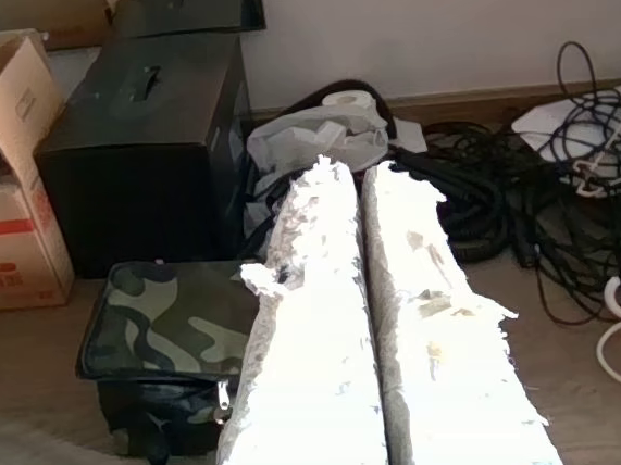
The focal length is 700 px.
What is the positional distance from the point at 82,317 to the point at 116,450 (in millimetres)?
276

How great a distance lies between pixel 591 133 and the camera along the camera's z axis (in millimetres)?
1201

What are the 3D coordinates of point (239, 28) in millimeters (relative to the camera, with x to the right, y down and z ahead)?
(-127, -366, 1270)

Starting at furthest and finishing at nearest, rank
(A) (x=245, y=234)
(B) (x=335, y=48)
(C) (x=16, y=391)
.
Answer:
(B) (x=335, y=48) > (A) (x=245, y=234) > (C) (x=16, y=391)

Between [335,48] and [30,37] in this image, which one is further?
[335,48]

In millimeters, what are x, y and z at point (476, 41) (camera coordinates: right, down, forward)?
(310, -354, 1320)

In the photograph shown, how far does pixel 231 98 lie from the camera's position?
1143 millimetres

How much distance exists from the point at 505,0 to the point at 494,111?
21.5cm

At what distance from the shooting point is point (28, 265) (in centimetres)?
104.6

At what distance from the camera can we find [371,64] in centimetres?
134.5

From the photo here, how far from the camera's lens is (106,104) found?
3.542ft

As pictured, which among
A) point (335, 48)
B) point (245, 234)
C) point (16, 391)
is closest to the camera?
point (16, 391)

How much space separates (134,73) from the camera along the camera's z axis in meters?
1.164

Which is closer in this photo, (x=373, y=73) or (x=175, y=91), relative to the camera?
(x=175, y=91)

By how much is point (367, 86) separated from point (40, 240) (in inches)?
26.27

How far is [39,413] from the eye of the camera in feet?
3.107

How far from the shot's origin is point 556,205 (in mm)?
1169

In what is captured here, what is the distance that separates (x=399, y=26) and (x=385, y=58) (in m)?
0.066

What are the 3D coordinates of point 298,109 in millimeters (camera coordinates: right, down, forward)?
(-23, -238, 1374)

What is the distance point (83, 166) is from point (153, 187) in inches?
4.06

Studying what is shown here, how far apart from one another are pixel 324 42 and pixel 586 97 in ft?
1.604

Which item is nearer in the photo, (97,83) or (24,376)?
(24,376)

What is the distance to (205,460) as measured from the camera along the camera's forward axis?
86.4cm
